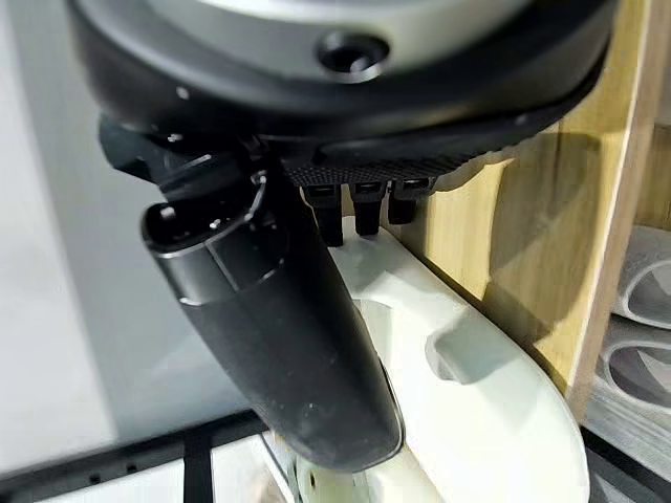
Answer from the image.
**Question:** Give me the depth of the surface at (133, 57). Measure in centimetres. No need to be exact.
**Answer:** Roughly 4 cm

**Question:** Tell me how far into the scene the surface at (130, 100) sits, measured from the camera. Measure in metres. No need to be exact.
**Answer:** Roughly 0.05 m

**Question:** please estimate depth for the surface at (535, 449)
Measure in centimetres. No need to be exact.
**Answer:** Roughly 12 cm

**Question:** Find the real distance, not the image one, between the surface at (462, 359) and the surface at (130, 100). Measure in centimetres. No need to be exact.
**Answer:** Roughly 13 cm

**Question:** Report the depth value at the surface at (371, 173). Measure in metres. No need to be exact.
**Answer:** Roughly 0.07 m

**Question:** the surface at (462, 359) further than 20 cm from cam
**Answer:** No

